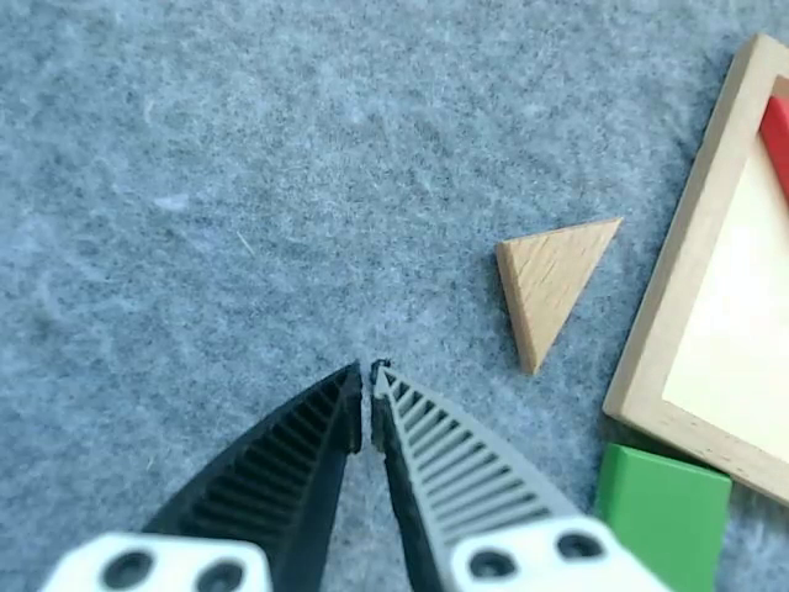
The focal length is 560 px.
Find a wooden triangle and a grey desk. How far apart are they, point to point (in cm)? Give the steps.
Wooden triangle: at (552, 280), depth ≈ 14.0 cm
Grey desk: at (245, 184), depth ≈ 13.6 cm
Offset across the image ≈ 7.9 cm
Depth offset = 14.0 − 13.6 = 0.4 cm
Straight-line distance = √(offset across the image² + depth offset²) = √(7.9² + 0.4²) = 7.9 cm
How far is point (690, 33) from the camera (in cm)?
16.6
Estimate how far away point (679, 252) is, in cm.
14.8
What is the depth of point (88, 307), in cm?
12.7
